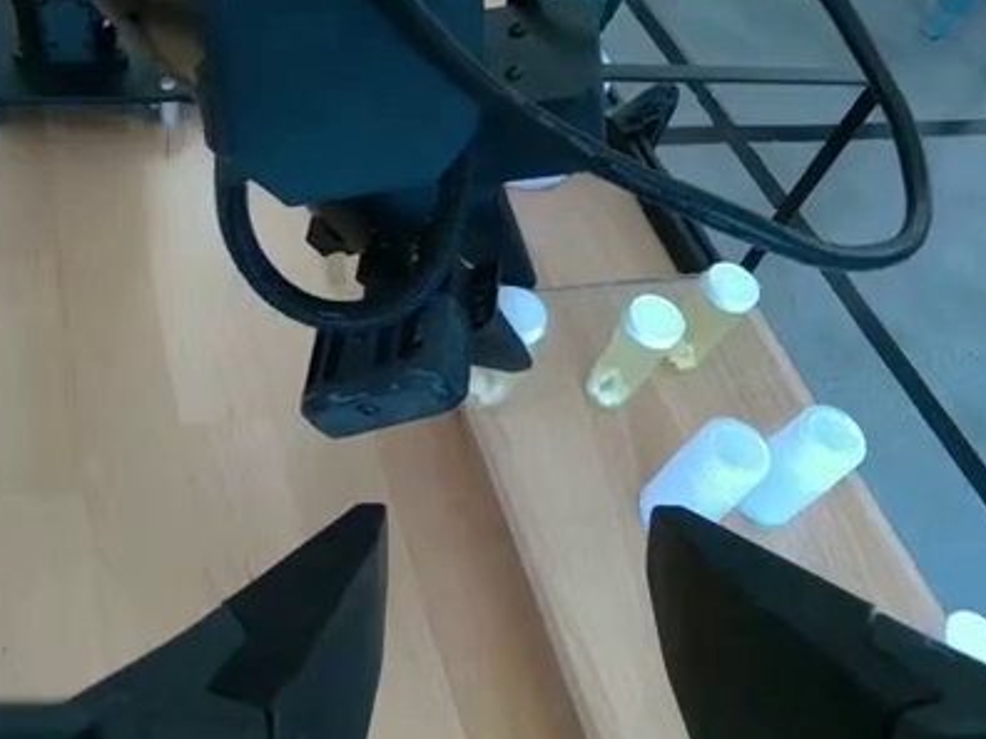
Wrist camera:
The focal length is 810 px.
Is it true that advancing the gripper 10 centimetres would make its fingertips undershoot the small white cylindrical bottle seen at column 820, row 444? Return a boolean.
True
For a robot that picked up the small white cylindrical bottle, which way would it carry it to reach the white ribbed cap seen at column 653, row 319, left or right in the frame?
Left.
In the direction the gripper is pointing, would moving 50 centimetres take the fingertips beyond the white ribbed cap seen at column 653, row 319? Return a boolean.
True
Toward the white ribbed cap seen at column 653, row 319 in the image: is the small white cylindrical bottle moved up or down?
Up.
